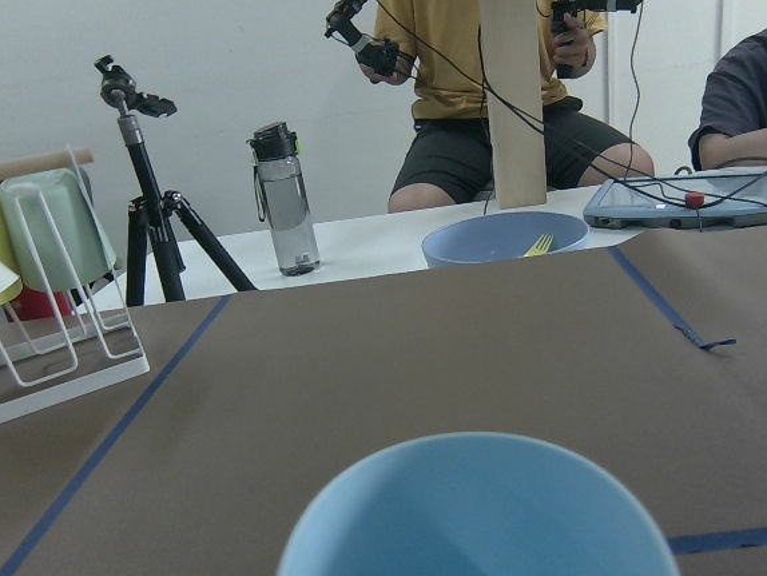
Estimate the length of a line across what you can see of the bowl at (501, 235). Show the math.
Real span ≈ 19.5 cm
Opposite edges: (423, 247), (587, 224)
Apparent span = √((587 − 423)² + (247 − 224)²) = 166 px
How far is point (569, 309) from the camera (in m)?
0.51
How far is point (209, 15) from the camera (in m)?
2.19
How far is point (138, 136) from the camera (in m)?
0.74
